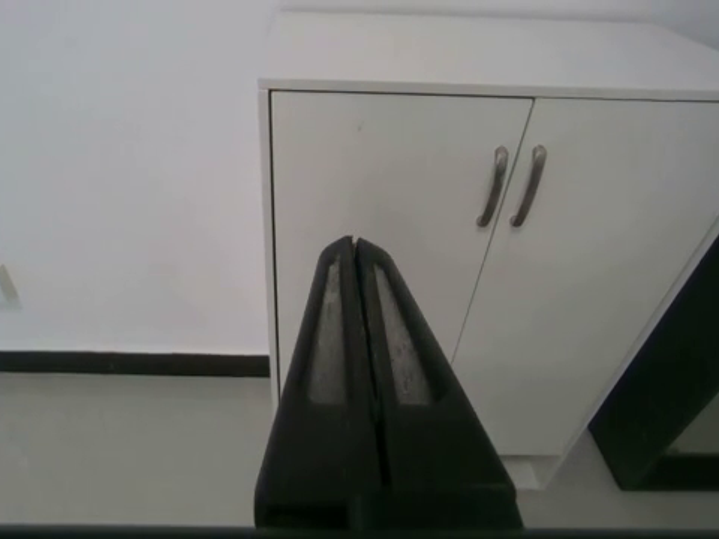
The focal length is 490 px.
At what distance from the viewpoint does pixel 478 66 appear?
465mm

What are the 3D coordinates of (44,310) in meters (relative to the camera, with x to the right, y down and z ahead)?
(-0.597, 0.078, 0.880)

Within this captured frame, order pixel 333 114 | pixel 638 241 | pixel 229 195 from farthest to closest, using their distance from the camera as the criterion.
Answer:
1. pixel 229 195
2. pixel 638 241
3. pixel 333 114

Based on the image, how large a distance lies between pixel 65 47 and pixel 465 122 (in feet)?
1.74

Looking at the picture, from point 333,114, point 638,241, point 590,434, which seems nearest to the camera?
point 333,114

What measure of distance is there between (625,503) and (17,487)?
1086 millimetres

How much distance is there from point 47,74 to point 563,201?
663 millimetres

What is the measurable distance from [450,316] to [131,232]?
1.751 ft

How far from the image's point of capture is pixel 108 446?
881 millimetres

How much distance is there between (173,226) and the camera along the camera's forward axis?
30.99 inches

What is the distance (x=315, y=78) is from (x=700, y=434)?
838 mm

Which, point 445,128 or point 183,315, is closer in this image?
point 445,128

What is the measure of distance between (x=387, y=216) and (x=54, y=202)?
1.876 ft

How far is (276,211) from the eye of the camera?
18.55 inches

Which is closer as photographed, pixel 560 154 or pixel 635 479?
pixel 560 154

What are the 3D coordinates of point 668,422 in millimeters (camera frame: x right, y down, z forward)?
(479, 240, 809)

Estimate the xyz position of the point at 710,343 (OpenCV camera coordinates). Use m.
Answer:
(0.494, 0.105, 0.742)

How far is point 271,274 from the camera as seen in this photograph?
516 mm

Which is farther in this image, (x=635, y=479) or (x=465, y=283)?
(x=635, y=479)

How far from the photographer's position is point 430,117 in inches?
17.18

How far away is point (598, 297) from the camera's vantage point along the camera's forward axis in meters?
0.60

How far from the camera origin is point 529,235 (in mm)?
534

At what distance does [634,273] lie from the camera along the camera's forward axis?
0.58 meters
